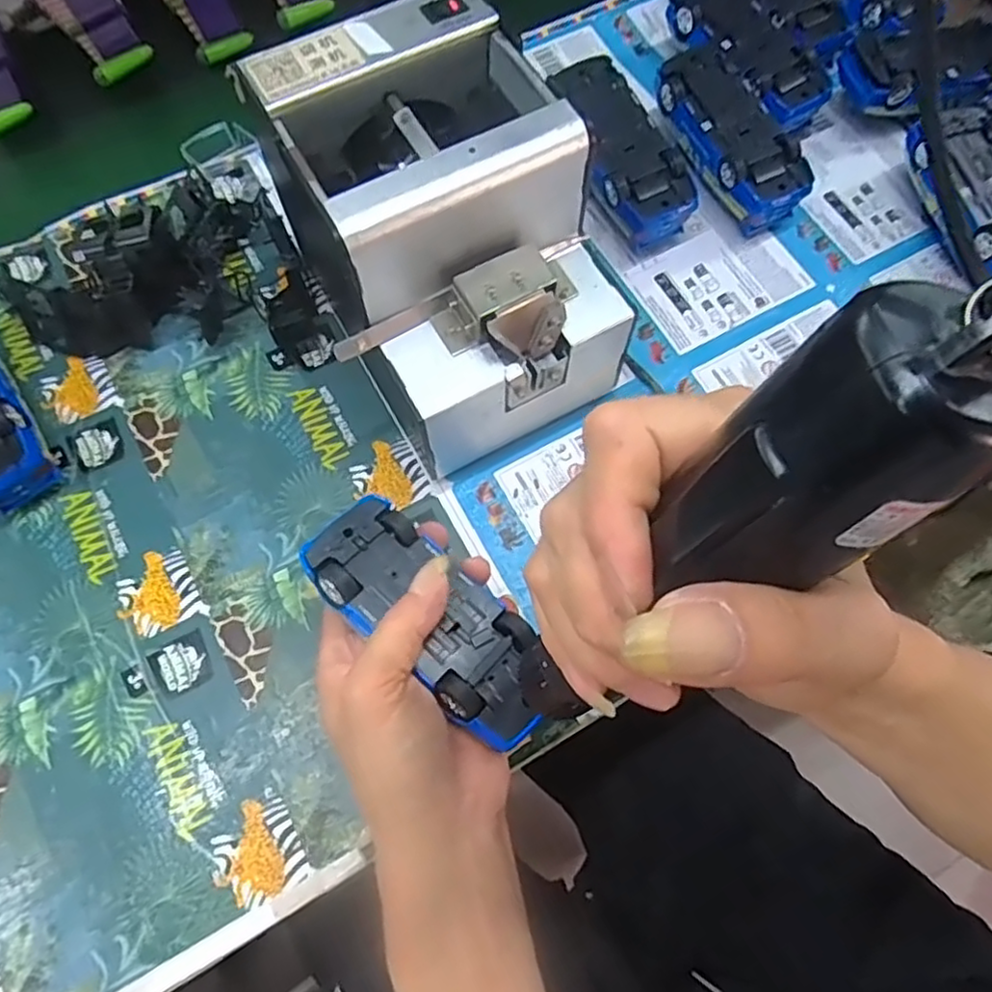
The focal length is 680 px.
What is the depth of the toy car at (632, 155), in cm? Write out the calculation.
Edges: (563, 69), (678, 233)
True size ≈ 13.2 cm
Apparent size = √((678 - 563)² + (233 - 69)²) = 200 px
Distance = focal length · true size / apparent size = 680 · 13.2 / 200 = 44.9 cm
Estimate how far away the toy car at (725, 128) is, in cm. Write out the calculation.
Edges: (668, 59), (791, 215)
True size ≈ 13.2 cm
Apparent size = √((791 - 668)² + (215 - 59)²) = 199 px
Distance = focal length · true size / apparent size = 680 · 13.2 / 199 = 45.1 cm
